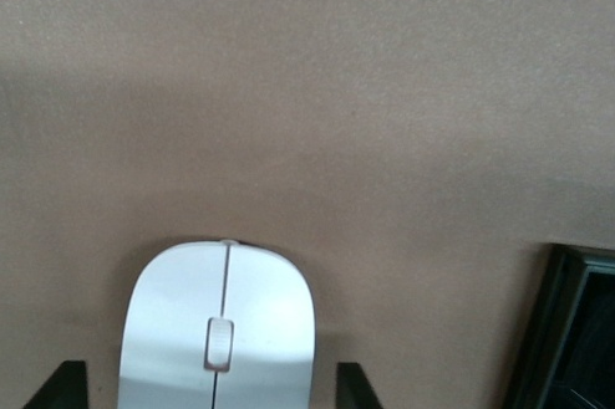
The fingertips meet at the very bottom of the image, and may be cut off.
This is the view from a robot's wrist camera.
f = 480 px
Query: In the eye-in-hand camera, how far vertically is the mouse located at (213, 377) from the gripper's approach line (centimeters)?
Result: 2 cm up
